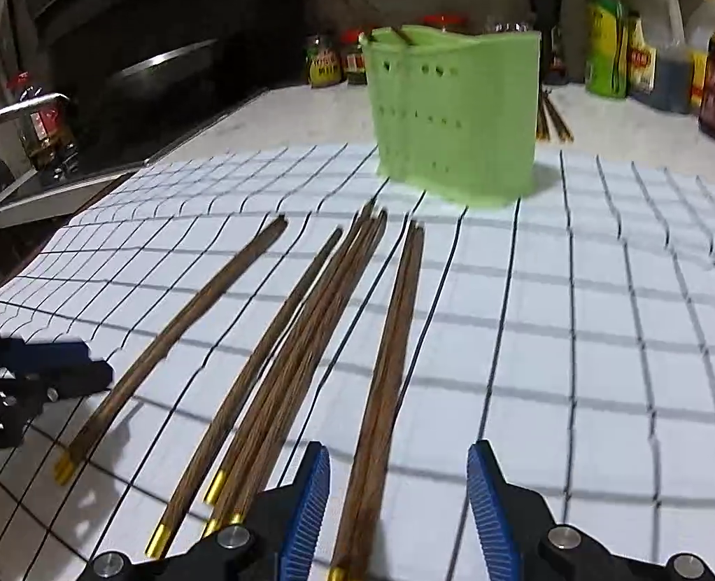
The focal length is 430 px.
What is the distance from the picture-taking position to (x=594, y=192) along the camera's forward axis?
329 mm

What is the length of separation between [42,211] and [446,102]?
90.2 centimetres

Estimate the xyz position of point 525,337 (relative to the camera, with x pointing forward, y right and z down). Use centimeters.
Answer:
(21.2, 8.8, 2.3)

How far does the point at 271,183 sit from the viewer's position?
427mm

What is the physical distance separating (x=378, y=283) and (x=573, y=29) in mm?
691

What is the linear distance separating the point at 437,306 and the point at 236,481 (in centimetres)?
14.2

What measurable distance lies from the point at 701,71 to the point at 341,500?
80.0cm

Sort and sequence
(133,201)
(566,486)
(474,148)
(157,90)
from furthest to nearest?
(157,90), (133,201), (474,148), (566,486)

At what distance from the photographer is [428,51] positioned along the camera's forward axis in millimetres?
279

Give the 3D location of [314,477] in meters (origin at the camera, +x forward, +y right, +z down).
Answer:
(0.102, -0.012, 0.047)

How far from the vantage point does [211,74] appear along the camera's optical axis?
76.6cm

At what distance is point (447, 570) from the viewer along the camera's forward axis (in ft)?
0.42

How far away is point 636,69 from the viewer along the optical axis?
1.819 ft

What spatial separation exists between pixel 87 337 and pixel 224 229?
146 millimetres

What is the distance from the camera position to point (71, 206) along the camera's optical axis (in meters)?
0.72

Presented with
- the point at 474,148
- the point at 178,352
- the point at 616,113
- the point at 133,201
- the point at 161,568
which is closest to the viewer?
the point at 161,568

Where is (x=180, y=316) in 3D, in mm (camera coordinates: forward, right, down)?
(270, -118, 14)

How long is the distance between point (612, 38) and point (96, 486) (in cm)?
83.7

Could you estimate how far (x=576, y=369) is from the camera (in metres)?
0.19

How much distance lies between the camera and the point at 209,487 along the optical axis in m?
0.17

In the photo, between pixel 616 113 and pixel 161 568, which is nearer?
pixel 161 568

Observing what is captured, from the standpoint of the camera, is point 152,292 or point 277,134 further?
point 277,134

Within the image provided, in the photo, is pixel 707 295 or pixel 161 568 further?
pixel 707 295
